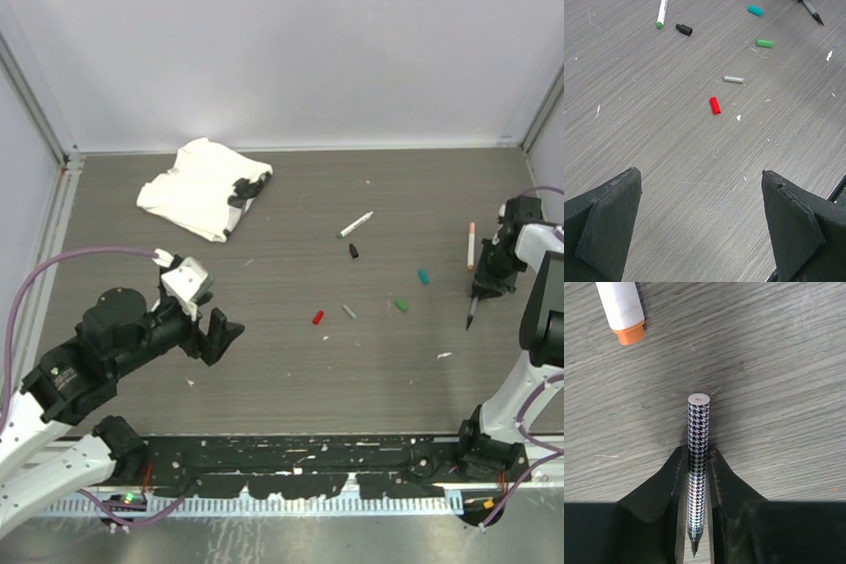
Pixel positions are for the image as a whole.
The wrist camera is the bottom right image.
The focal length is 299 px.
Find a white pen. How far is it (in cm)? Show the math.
Pixel: (616, 287)
Opposite edges: (600, 299), (636, 287)
Size in pixels = √((636 - 600)² + (299 - 287)²) = 38 px
Real size ≈ 1.3 cm
Depth = focal length · real size / size in pixels = 299 · 1.3 / 38 = 10.2 cm
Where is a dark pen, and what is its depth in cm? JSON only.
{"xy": [698, 431], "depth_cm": 13.3}
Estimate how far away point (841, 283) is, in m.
0.101
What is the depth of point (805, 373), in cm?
12.1
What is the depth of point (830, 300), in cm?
10.5
